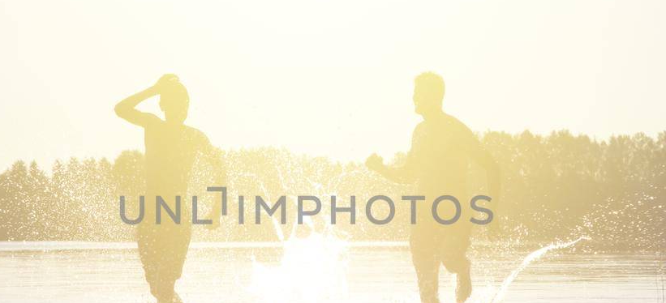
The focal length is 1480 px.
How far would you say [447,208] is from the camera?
1731 centimetres

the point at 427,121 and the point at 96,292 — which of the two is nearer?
the point at 427,121

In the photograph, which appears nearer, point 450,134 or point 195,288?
point 450,134

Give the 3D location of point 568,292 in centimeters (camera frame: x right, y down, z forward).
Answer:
(448, 269, 2817)

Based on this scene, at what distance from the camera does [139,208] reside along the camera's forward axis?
17.7m

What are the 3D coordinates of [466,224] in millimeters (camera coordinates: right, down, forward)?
(1571, 853, 17390)

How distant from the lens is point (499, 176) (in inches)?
701

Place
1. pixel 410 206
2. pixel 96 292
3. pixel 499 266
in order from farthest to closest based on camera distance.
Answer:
pixel 499 266 > pixel 96 292 > pixel 410 206

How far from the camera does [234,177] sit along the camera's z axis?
20555mm

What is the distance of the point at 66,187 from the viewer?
22.7 metres

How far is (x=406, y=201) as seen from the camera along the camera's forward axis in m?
18.3

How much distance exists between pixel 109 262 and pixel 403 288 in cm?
2935

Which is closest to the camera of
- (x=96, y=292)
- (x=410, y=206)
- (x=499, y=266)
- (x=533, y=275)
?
(x=410, y=206)

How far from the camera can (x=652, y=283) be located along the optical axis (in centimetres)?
3137

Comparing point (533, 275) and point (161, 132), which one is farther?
point (533, 275)

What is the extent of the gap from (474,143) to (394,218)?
56.9 metres

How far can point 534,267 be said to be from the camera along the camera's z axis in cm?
4631

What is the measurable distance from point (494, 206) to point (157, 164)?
3987mm

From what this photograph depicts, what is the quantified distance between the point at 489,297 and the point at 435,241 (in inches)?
219

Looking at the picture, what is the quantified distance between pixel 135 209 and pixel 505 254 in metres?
52.0

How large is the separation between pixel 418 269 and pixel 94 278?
22.4m

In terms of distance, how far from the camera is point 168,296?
58.2 feet

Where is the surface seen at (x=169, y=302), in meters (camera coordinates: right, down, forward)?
(-1.96, 1.82, 17.72)
